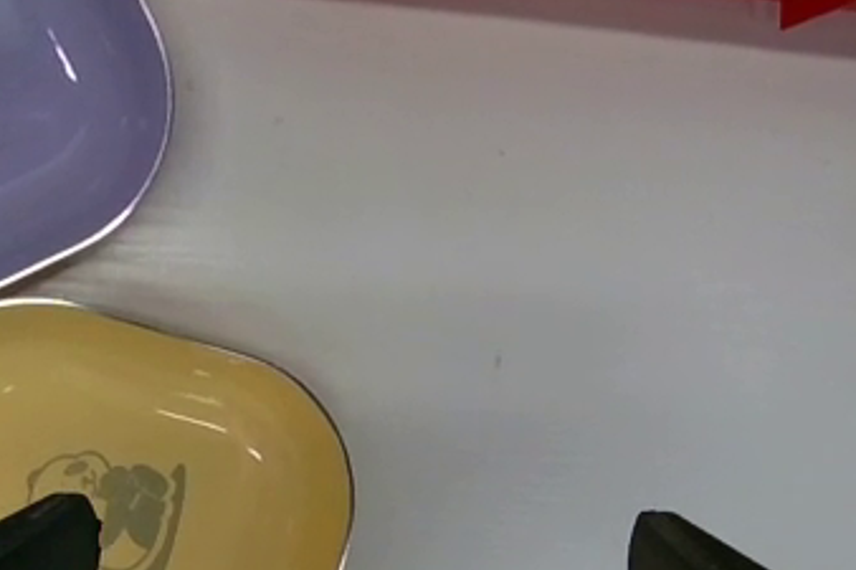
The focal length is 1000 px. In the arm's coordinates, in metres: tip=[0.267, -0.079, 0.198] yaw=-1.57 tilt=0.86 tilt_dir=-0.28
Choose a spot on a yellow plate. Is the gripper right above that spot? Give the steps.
Yellow plate: at (208, 464)
Going straight down, the gripper lands at: (212, 427)
Offset right in the picture: about -0.001 m
Offset up in the picture: about -0.013 m
Picture right, in the arm's axes = (cos(yaw), sin(yaw)) = (cos(-1.57), sin(-1.57)) = (0.001, -1.000)
Picture up, in the arm's axes = (-sin(yaw), cos(yaw)) = (1.000, 0.001)
Move = offset right * picture right + offset up * picture up = -0.001 * (0.001, -1.000) + (-0.013) * (1.000, 0.001) = (-0.013, 0.001) m
Goal = tip + move = (0.267, -0.079) + (-0.013, 0.001) = (0.254, -0.078) m
Length of the move = sqrt((-0.013)^2 + 0.001^2) = 0.013 m
Lined up (within 0.02 m)? 0.013 < 0.02, so yes
